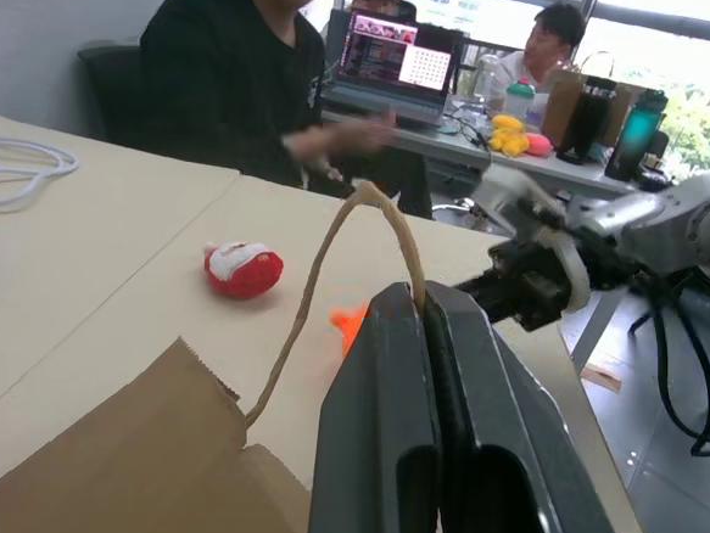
<question>Check whether the camera can see a lit screen. True or false?</question>
<answer>true</answer>
